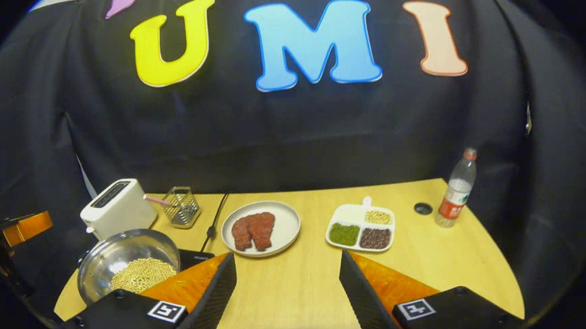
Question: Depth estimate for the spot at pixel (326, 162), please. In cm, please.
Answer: The spot at pixel (326, 162) sits about 64.2 centimeters away.

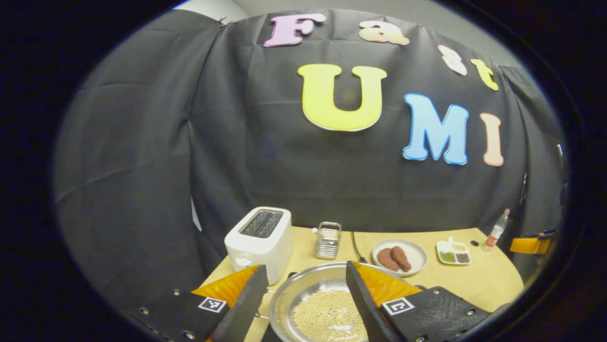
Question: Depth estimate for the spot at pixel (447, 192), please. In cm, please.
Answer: The spot at pixel (447, 192) sits about 57.5 centimeters away.

